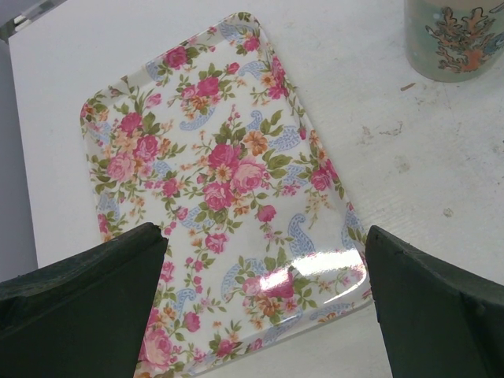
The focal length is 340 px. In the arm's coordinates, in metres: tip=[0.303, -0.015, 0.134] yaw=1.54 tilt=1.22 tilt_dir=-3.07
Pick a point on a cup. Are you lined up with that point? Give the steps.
Cup: pixel (459, 31)
Going straight down, the gripper lands at: (312, 263)
Error right in the image ≈ 0.111 m
Error up in the image ≈ 0.134 m
Image right, in the arm's axes = (cos(yaw), sin(yaw)) = (cos(1.54), sin(1.54)) = (0.031, 1.000)
Image up, in the arm's axes = (-sin(yaw), cos(yaw)) = (-1.000, 0.031)
Move = error right · image right + error up · image up = 0.111 · (0.031, 1.000) + 0.134 · (-1.000, 0.031) = (-0.131, 0.115) m
Goal = tip + move = (0.303, -0.015) + (-0.131, 0.115) = (0.172, 0.100) m
Length of the move = √((-0.131)² + 0.115²) = 0.174 m
Lined up (within 0.02 m)? 0.174 ≥ 0.02, so no
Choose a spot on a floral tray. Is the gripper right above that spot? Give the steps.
Floral tray: pixel (211, 165)
Going straight down, the gripper lands at: (312, 263)
Error right in the image ≈ -0.090 m
Error up in the image ≈ 0.089 m
Image right, in the arm's axes = (cos(yaw), sin(yaw)) = (cos(1.54), sin(1.54)) = (0.031, 1.000)
Image up, in the arm's axes = (-sin(yaw), cos(yaw)) = (-1.000, 0.031)
Move = error right · image right + error up · image up = -0.090 · (0.031, 1.000) + 0.089 · (-1.000, 0.031) = (-0.092, -0.087) m
Goal = tip + move = (0.303, -0.015) + (-0.092, -0.087) = (0.211, -0.102) m
Length of the move = √((-0.092)² + (-0.087)²) = 0.127 m
Lined up (within 0.02 m)? 0.127 ≥ 0.02, so no
